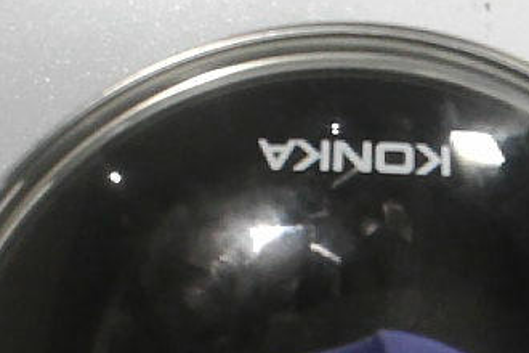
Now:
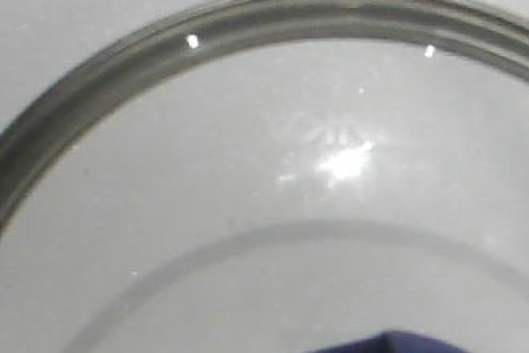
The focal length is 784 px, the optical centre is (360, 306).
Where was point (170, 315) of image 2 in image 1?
out of view
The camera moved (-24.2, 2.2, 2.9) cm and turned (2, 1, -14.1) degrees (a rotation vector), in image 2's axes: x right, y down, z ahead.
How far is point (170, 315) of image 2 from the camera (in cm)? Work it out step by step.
Same point in image 1: out of view, so can't triangulate
Depth ≈ 20.2 cm
